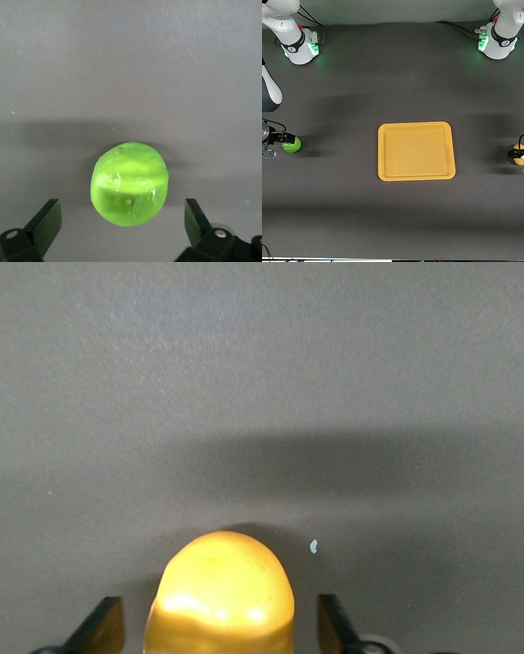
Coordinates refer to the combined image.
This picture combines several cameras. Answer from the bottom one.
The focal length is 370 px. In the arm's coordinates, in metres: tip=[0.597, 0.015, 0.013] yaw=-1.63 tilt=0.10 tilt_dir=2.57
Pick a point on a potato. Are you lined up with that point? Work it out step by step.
Potato: at (220, 617)
Where the gripper would land: (221, 622)
Error right in the image: about 0.003 m
Error up in the image: about 0.019 m
Image right, in the arm's axes = (cos(yaw), sin(yaw)) = (cos(-1.63), sin(-1.63)) = (-0.059, -0.998)
Image up, in the arm's axes = (-sin(yaw), cos(yaw)) = (0.998, -0.059)
Move = error right * image right + error up * image up = 0.003 * (-0.059, -0.998) + 0.019 * (0.998, -0.059) = (0.019, -0.004) m
Goal = tip + move = (0.597, 0.015) + (0.019, -0.004) = (0.616, 0.011) m
Length of the move = sqrt(0.019^2 + (-0.004)^2) = 0.019 m
Lined up (within 0.02 m)? 0.019 < 0.02, so yes
